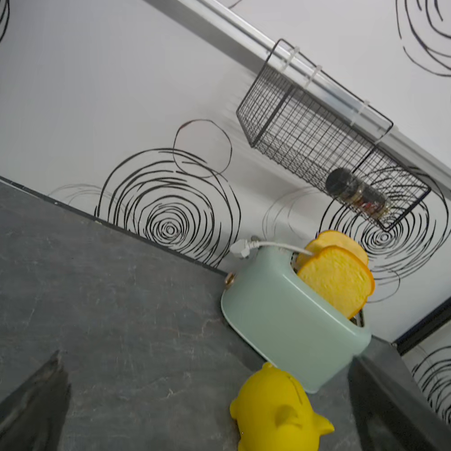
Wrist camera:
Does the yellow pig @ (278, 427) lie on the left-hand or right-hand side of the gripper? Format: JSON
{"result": "right"}

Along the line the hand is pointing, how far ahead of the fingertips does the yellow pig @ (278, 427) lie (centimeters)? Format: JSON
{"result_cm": 14.7}

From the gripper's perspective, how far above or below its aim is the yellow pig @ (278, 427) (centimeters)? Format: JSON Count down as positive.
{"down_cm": 31.8}

